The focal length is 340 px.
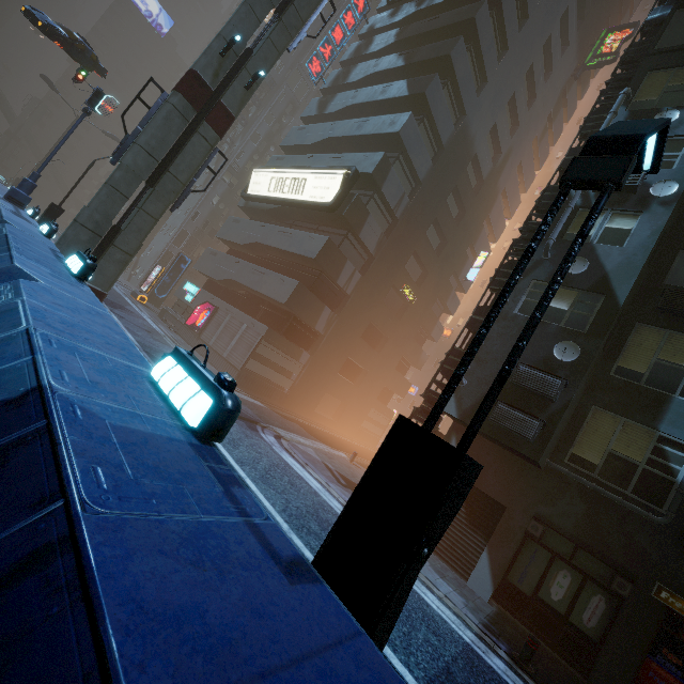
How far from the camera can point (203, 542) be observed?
163 cm

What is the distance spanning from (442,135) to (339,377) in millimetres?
17479

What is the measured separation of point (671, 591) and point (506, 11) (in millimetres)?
31255

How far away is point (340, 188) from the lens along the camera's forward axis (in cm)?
1944

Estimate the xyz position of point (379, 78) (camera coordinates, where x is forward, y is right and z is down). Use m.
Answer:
(24.64, 2.73, -18.98)

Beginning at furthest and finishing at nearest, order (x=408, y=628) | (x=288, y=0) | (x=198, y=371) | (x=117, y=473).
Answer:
(x=288, y=0), (x=408, y=628), (x=198, y=371), (x=117, y=473)

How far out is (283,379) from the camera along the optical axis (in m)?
20.4

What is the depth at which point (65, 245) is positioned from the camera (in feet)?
39.9

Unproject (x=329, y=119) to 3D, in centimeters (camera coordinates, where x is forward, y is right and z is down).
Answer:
(2602, -93, -1695)

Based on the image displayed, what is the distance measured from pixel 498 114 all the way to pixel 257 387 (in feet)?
87.5

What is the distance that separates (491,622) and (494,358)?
6.92m

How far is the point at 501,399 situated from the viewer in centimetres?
1023

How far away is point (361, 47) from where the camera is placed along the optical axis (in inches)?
1075

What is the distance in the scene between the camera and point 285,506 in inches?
308

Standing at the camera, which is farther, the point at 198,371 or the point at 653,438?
the point at 653,438

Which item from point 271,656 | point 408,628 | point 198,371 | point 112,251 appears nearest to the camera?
point 271,656

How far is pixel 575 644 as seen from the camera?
8.62 metres

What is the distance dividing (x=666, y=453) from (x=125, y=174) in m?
19.3

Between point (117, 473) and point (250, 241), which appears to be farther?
point (250, 241)

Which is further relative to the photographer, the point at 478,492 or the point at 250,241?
the point at 250,241

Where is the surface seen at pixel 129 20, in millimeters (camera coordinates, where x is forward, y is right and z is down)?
(79312, -49199, -74479)

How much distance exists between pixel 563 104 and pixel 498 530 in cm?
4064

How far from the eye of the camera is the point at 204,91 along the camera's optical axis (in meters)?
13.4
